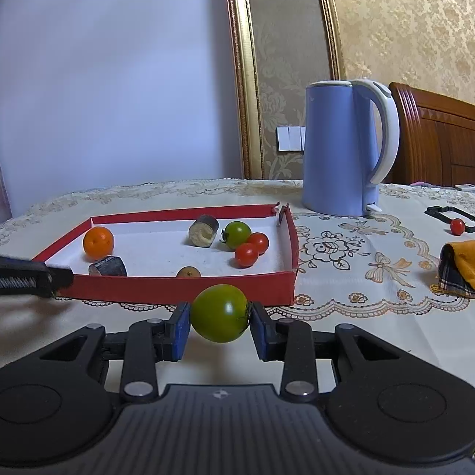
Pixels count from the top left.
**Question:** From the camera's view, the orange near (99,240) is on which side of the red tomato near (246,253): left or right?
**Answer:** Left.

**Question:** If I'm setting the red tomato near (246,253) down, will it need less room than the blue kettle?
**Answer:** Yes.

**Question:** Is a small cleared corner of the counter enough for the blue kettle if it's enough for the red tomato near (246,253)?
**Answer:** No.

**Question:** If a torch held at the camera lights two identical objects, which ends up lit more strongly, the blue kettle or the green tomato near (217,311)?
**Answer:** The green tomato.

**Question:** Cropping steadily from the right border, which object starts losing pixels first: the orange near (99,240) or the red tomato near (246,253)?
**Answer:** The red tomato.

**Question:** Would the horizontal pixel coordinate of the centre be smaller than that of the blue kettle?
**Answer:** Yes.

